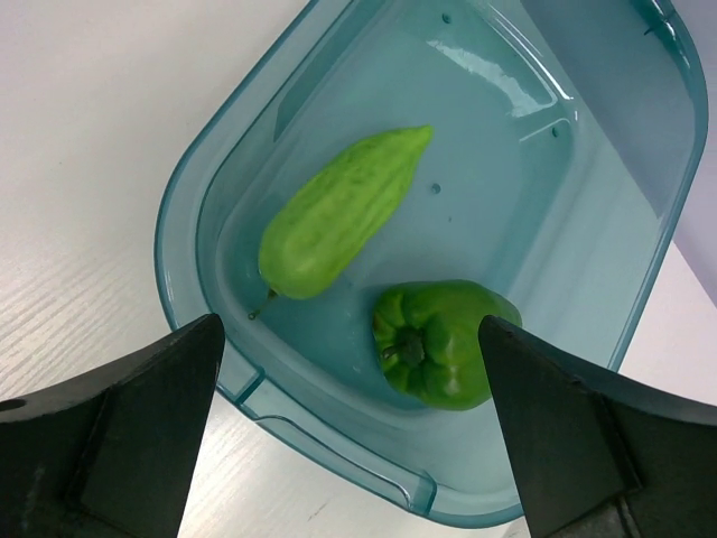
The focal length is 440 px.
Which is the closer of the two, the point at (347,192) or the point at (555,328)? The point at (347,192) sits closer.
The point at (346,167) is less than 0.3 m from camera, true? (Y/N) Y
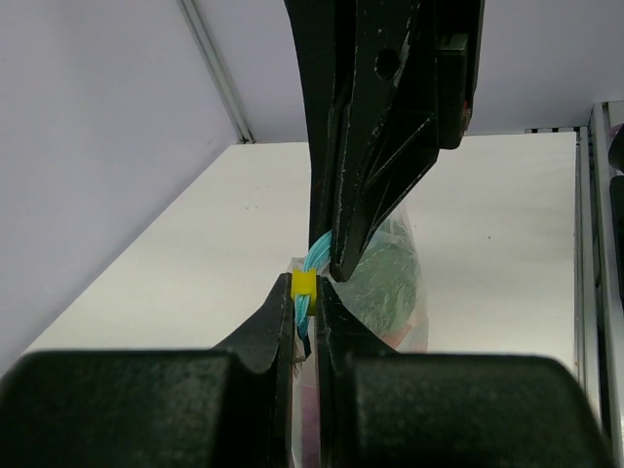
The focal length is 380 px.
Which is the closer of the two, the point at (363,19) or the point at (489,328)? The point at (363,19) sits closer.
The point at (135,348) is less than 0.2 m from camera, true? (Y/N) N
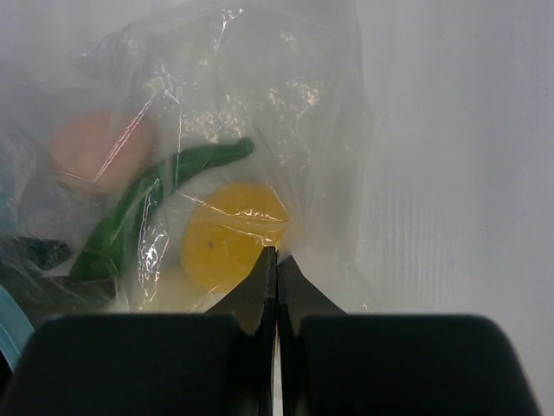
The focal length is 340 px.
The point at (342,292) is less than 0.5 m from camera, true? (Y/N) Y
